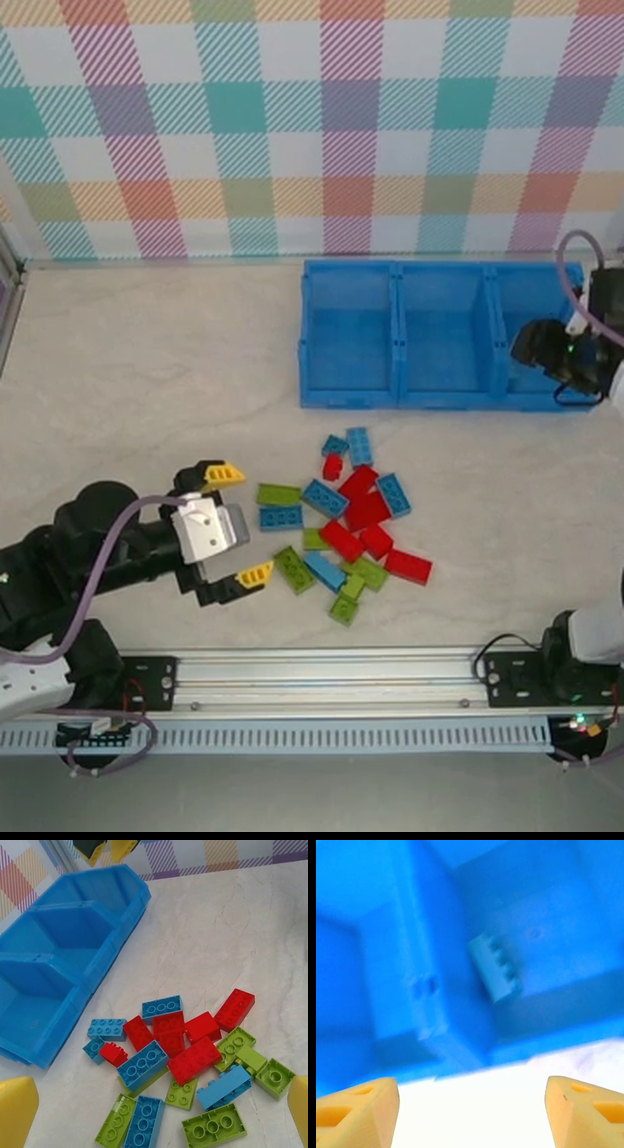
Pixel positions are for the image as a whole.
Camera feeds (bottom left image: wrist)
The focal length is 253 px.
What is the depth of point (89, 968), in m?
0.459
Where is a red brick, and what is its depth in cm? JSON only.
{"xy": [235, 1008], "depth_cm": 35.7}
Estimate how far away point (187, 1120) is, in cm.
27.9
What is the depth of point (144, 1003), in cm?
40.8
